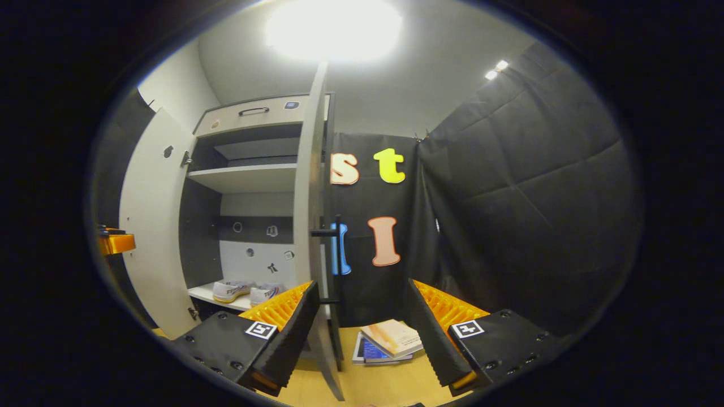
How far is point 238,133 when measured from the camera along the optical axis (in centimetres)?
44.8

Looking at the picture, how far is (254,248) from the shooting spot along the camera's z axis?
625 mm

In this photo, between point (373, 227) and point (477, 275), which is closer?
point (477, 275)

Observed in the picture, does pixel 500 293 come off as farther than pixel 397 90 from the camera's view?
No

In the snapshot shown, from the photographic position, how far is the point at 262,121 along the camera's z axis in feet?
1.460

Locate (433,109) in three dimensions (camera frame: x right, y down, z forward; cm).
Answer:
(56.9, -89.3, 118.0)

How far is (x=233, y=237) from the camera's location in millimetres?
614

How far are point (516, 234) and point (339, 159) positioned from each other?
966mm

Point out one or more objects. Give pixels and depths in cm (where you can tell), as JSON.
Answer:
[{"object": "shoes", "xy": [232, 290], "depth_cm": 37.2}, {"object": "wooden floor", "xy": [384, 384]}]

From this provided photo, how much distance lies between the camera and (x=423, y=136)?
3.840 ft

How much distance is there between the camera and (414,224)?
97.9 cm

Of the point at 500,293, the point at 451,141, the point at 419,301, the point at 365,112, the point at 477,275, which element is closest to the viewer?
the point at 419,301

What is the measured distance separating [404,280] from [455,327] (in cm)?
94.2

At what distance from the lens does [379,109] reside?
1.172 meters

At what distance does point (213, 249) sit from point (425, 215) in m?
1.079

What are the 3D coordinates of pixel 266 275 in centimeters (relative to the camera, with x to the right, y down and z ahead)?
(-39.2, 31.2, 61.3)

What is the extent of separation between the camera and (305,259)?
162 millimetres

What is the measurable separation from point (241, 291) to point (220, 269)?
0.895ft
